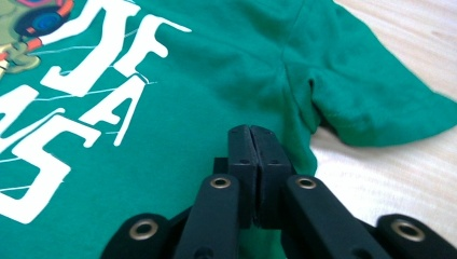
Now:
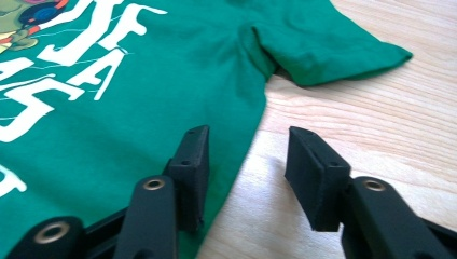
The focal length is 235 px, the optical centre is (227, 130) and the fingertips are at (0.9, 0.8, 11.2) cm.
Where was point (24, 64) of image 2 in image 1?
[27, 97]
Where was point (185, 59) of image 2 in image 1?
[219, 95]
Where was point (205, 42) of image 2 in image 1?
[241, 75]
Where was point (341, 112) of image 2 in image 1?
[381, 188]
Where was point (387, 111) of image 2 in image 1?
[430, 190]
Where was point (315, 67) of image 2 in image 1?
[370, 131]
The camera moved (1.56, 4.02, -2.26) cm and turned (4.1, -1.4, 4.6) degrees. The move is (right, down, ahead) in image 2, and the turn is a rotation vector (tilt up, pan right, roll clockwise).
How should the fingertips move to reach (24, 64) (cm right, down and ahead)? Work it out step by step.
Match in image 1: (27, 97)
Lens distortion: small
Corrected for the turn = (27, 97) rotated by (-4.1, 1.4, -4.6) degrees = (36, 130)
Disparity in y = 130 - 64 = 66 px
Pixels from centre = 130 - 130 = 0 px
Depth = (focal length * move down - pixels from centre * move ahead) / disparity = (235 * 4.02 - 0 * (-2.26)) / 66 = (944.7 - 0) / 66 = 944.7 / 66 = 14.3 cm
Right of the camera: about -12.5 cm
Down from the camera: about -4.1 cm
Offset = (right, down, depth) - fingertips = (-12.5, -4.1, 14.3) - (0.9, 0.8, 11.2) = (-13.4, -4.9, 3.1) cm
If I closed now, would that point be between the fingertips? no
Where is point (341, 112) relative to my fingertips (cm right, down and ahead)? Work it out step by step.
Match in image 1: (381, 188)
Lens distortion: small
Corrected for the turn = (381, 188) rotated by (-4.1, 1.4, -4.6) degrees = (397, 194)
Disparity in y = 194 - 112 = 82 px
Pixels from centre = 194 - 130 = 64 px
Depth = (focal length * move down - pixels from centre * move ahead) / disparity = (235 * 4.02 - 64 * (-2.26)) / 82 = (944.7 - (-144.64)) / 82 = 1089.34 / 82 = 13.3 cm
Right of the camera = (x - centre x) * depth / focal length = (341 - 227) * 13.3 / 235 = 6.5 cm
Down from the camera = (y - centre y) * depth / focal length = (112 - 130) * 13.3 / 235 = -1.0 cm
Offset = (right, down, depth) - fingertips = (6.5, -1.0, 13.3) - (0.9, 0.8, 11.2) = (5.6, -1.8, 2.1) cm
If I closed now, would that point be between the fingertips? no
